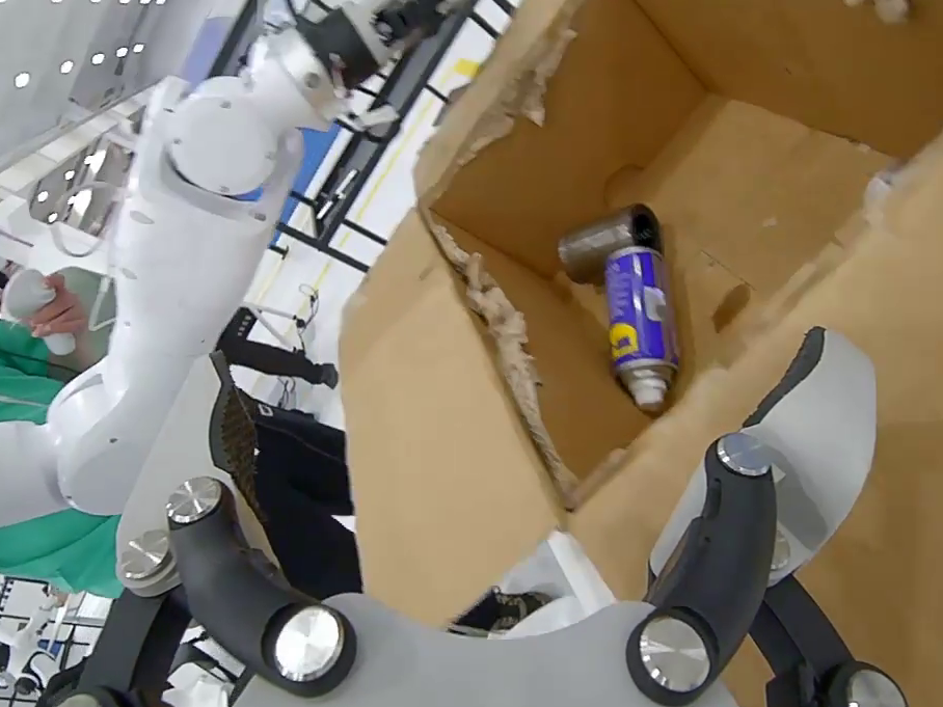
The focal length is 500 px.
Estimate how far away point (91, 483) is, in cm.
44.3
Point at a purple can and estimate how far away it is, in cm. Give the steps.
Position in the image: (645, 352)
Edge pixels: (629, 247), (653, 410)
Apparent size = √((653 − 629)² + (410 − 247)²) = 165 px
Real size ≈ 11.8 cm
Distance from the camera = focal length × real size / apparent size = 500 × 11.8 / 165 = 35.8 cm
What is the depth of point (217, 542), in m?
0.072
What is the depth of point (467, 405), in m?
0.257
